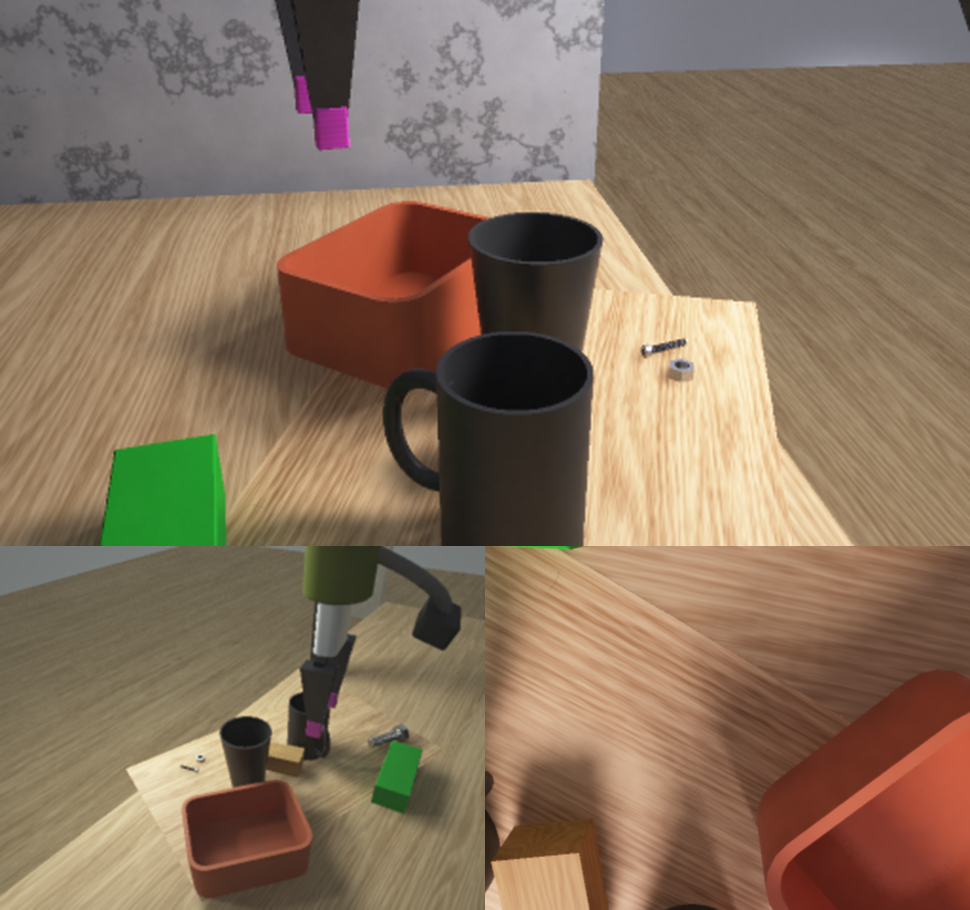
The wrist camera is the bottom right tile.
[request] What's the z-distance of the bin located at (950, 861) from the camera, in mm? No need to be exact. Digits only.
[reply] 343
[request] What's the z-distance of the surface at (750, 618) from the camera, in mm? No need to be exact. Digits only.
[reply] 312
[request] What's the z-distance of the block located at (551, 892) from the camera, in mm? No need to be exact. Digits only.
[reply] 307
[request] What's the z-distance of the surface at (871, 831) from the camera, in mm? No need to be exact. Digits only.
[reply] 338
